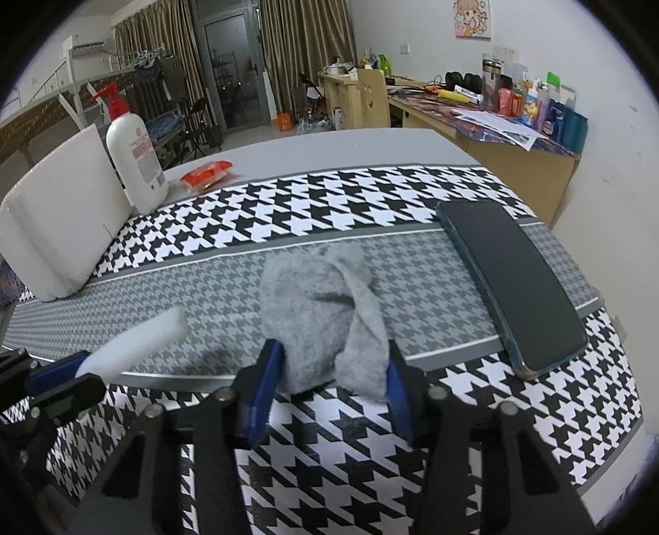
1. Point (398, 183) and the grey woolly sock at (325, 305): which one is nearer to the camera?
the grey woolly sock at (325, 305)
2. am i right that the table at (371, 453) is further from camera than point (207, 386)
no
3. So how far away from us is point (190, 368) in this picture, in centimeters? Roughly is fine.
13 centimeters
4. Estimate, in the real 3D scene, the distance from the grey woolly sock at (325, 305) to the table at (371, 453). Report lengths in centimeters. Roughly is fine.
8 centimeters
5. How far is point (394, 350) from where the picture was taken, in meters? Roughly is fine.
0.10 meters
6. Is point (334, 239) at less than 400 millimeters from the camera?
yes
